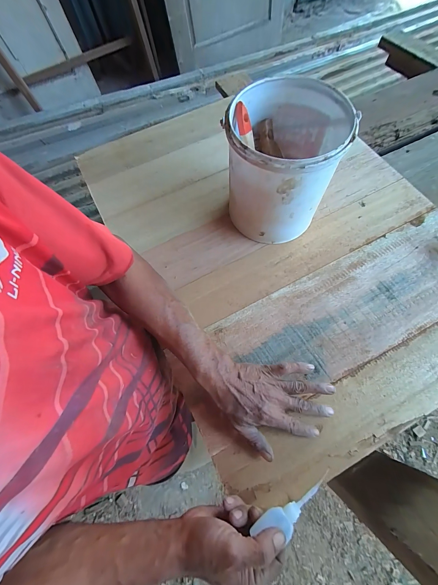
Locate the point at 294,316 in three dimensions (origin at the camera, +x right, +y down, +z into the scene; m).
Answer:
(0.135, 0.043, 0.433)

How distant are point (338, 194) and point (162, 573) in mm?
660

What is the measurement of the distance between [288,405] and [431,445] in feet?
3.95

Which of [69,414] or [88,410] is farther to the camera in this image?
[88,410]

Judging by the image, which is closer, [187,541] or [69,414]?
[69,414]

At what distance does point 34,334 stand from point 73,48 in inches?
99.99

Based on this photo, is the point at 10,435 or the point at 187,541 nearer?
the point at 10,435

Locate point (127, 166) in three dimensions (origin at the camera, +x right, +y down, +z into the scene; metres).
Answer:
(-0.214, -0.297, 0.579)

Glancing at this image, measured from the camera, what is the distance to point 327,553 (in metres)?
0.93

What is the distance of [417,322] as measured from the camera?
41.9 centimetres

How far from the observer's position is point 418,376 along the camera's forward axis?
38.7 cm

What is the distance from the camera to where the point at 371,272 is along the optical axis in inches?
17.98

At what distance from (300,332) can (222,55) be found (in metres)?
2.62

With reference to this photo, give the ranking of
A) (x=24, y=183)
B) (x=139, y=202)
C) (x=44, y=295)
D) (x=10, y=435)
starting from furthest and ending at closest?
(x=139, y=202)
(x=24, y=183)
(x=44, y=295)
(x=10, y=435)

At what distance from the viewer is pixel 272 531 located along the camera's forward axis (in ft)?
0.91

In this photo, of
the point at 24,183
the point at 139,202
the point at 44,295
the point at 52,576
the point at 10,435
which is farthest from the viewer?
the point at 139,202

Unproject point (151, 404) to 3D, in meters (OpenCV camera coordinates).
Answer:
(-0.102, 0.171, 0.372)

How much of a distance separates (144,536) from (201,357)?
0.22 m

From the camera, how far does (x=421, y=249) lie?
47.1cm

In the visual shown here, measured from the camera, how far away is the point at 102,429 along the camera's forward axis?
26.0 cm

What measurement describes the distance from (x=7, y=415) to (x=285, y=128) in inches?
21.17

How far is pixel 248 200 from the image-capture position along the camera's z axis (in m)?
0.41

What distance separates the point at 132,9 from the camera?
164.6 centimetres
